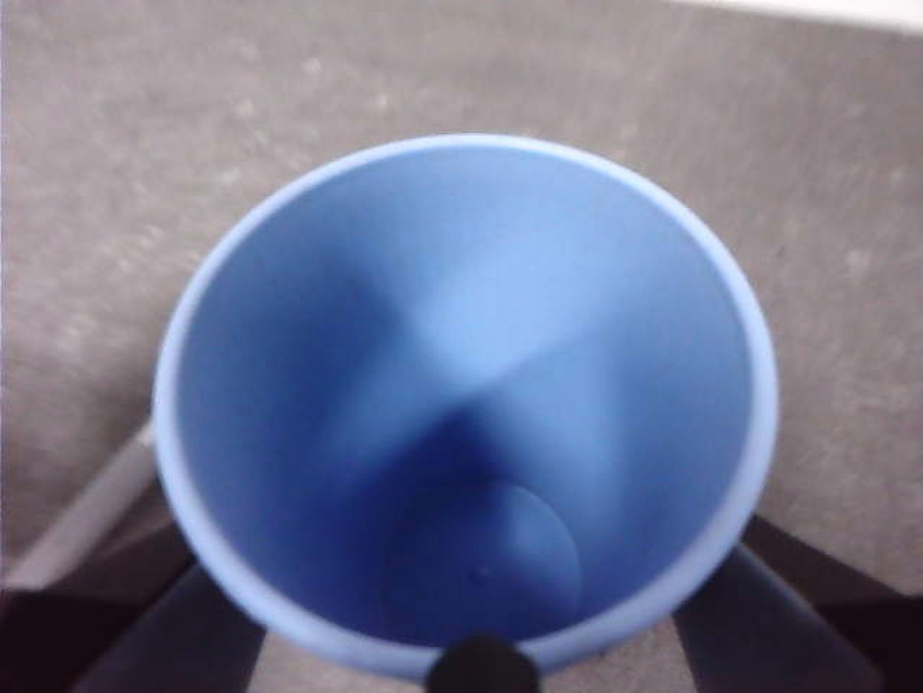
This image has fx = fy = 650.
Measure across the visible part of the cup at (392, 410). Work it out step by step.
Physical span ≈ 7.3 cm
Edge pixels: (154, 427), (777, 385)
Span in the image = √((777 - 154)² + (427 - 385)²) = 624 px
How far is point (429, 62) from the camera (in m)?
0.493
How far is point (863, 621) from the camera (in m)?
0.071
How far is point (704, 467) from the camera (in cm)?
8.5
